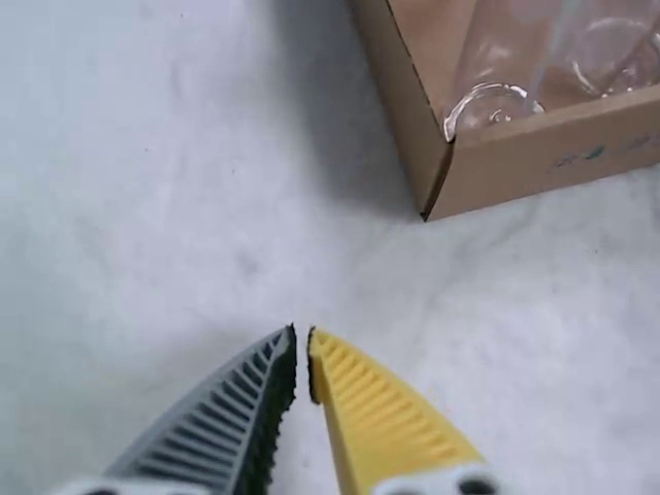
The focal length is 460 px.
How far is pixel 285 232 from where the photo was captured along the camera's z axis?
0.183m

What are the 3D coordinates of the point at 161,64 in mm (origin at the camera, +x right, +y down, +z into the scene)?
(-76, -82, 208)

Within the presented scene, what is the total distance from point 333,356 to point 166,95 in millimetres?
145

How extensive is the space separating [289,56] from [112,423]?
163 millimetres

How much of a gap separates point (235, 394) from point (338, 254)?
3.39 inches

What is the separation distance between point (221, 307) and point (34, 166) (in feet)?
0.345

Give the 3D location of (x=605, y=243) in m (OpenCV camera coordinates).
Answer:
(0.103, -0.002, 0.176)

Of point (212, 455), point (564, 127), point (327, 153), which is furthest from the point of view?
point (327, 153)

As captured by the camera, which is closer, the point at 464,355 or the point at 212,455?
the point at 212,455

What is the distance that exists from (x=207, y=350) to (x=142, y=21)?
152mm

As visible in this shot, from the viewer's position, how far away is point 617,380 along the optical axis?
0.163 meters

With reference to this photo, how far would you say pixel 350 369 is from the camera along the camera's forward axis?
0.114 metres

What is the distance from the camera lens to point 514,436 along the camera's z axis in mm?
158

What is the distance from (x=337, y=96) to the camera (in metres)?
0.200

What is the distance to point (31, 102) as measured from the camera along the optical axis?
209 mm

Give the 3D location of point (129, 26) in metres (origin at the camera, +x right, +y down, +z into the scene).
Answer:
(-0.092, -0.102, 0.213)

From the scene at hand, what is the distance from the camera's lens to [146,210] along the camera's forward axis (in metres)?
0.191

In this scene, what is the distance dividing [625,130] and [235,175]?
0.140 meters

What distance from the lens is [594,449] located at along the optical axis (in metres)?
0.156

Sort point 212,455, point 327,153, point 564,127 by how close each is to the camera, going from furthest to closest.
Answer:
point 327,153
point 564,127
point 212,455

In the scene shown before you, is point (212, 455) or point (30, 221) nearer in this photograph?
point (212, 455)

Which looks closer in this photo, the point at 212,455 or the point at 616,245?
the point at 212,455

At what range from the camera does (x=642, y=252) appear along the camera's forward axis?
0.571ft
